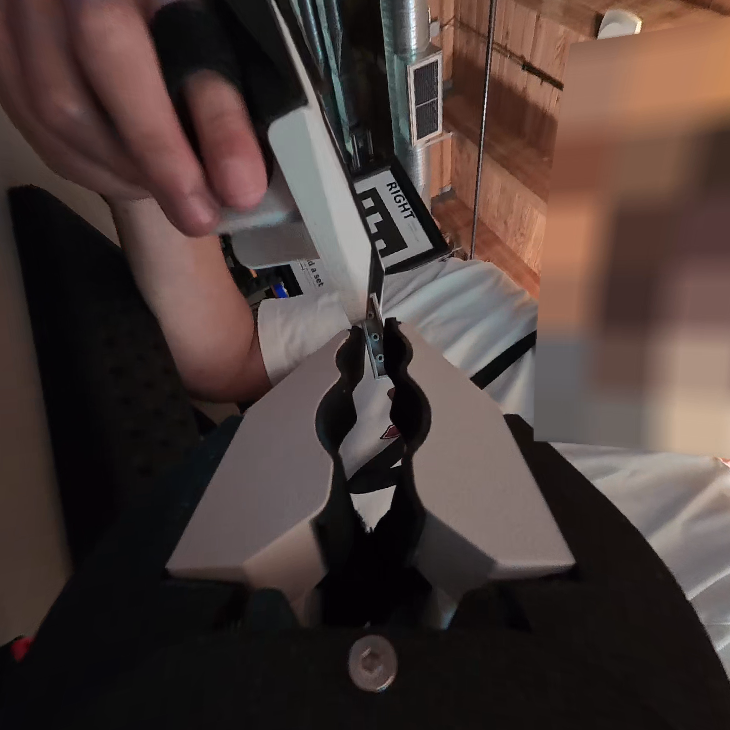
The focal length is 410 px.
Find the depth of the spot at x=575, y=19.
Estimated at 243.8 centimetres.
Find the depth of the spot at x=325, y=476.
Estimated at 7.9 centimetres.
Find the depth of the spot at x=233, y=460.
Estimated at 8.4 centimetres.
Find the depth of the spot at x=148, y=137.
Estimated at 13.1 centimetres.
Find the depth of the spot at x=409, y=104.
Estimated at 371.6 centimetres.
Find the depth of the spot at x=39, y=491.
Estimated at 17.1 centimetres.
